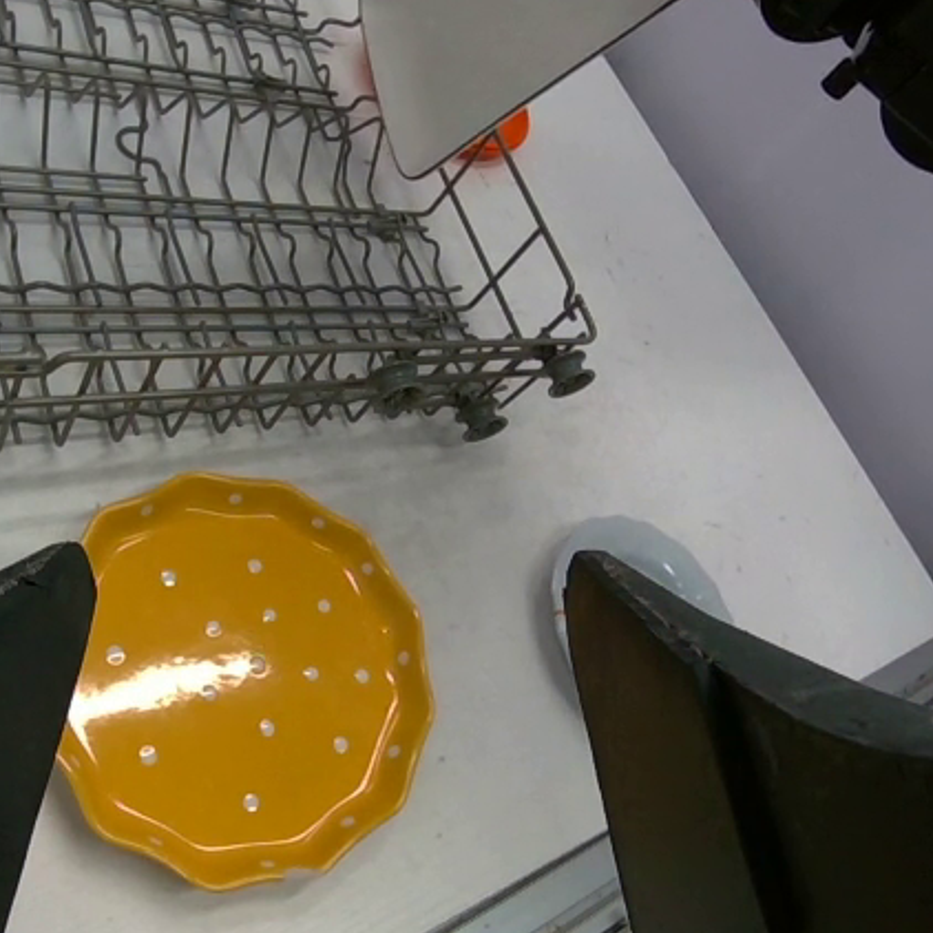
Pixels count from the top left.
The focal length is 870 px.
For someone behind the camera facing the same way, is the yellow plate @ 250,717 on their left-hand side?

yes

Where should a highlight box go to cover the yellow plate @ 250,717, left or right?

left

